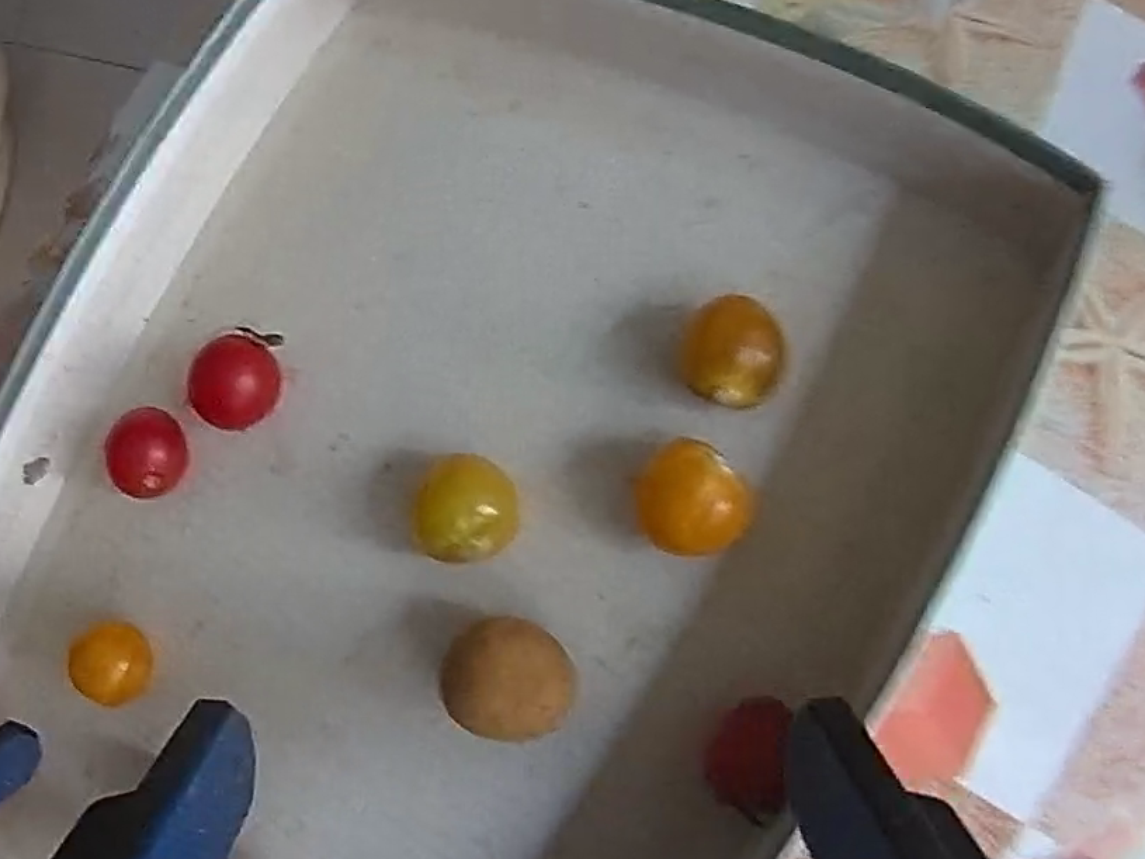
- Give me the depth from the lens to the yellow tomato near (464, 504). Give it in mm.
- Looks like 165 mm.
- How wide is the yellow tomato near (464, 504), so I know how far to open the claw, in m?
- It measures about 0.021 m.
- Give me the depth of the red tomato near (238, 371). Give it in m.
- 0.187 m from the camera.
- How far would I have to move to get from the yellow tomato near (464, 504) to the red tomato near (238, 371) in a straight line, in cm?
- Straight line: 6.4 cm.
